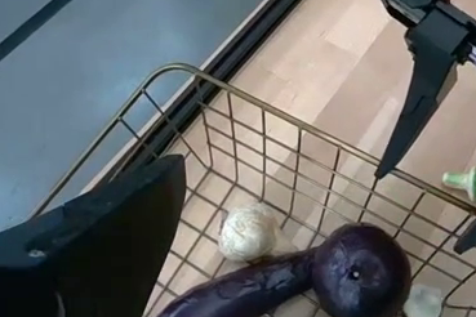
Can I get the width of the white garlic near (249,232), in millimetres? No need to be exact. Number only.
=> 46
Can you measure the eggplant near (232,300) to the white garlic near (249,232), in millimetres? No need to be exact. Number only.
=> 49
